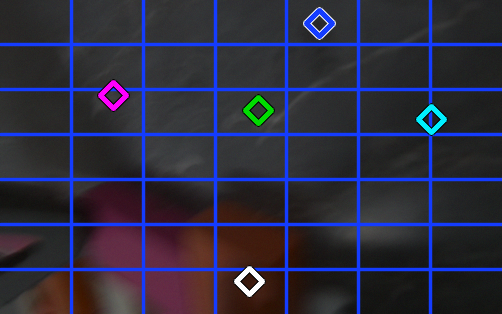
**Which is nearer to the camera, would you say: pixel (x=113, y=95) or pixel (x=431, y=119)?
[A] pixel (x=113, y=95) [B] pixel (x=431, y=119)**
B

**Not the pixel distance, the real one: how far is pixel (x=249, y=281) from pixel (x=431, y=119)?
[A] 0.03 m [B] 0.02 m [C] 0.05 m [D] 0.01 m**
C

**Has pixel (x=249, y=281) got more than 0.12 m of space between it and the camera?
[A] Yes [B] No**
B

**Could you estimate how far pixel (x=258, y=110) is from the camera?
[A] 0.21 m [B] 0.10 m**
B

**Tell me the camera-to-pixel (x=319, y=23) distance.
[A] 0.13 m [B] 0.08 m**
B

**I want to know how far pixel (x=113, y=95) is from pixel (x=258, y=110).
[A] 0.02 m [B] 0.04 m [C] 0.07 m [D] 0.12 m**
C

